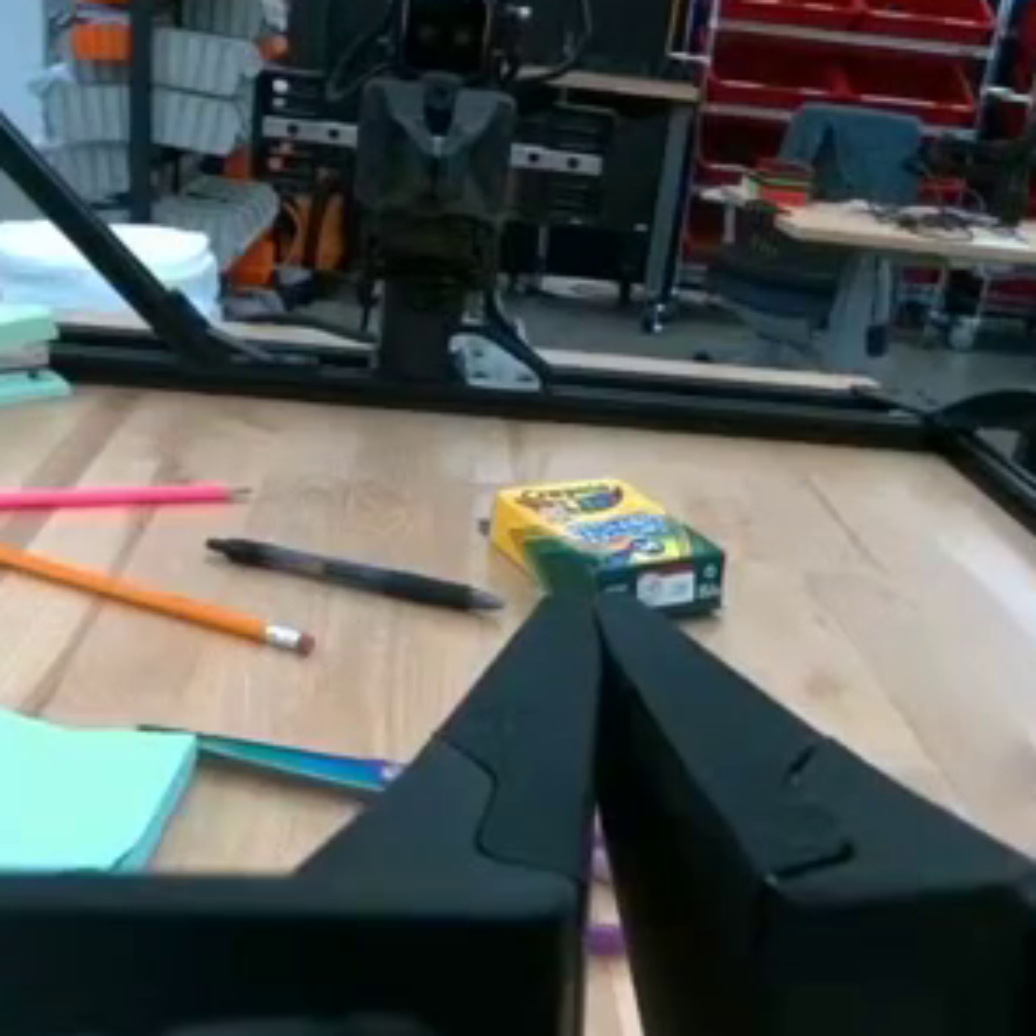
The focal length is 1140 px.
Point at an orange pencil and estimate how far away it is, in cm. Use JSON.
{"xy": [68, 575], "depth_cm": 48.7}
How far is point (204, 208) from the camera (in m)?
2.904
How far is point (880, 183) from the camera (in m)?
3.366
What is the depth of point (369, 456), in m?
0.666
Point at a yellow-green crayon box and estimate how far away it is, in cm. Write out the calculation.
Pixel: (589, 537)
Edges: (496, 518), (723, 562)
Span in the image = √((723 - 496)² + (562 - 518)²) = 231 px
Real span ≈ 11.1 cm
Distance from the camera = focal length · real span / span in the image = 1140 · 11.1 / 231 = 54.8 cm
